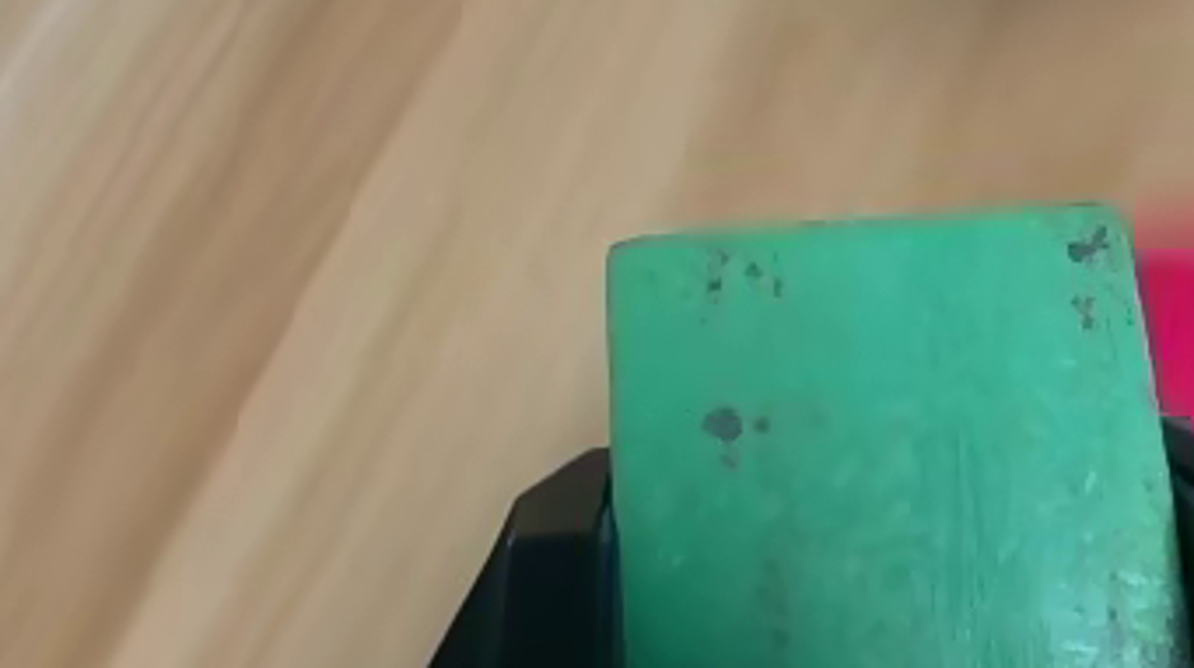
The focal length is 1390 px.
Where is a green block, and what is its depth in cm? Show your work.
Pixel: (898, 473)
Endpoints: (615, 501), (1167, 462)
Apparent size = sqrt((1167 - 615)^2 + (501 - 462)^2) = 553 px
Real size: about 4.0 cm
Depth = focal length * real size / apparent size = 1390 * 4.0 / 553 = 10.1 cm
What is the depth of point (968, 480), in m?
0.099
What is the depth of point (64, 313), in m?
0.259
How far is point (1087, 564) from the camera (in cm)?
9.8
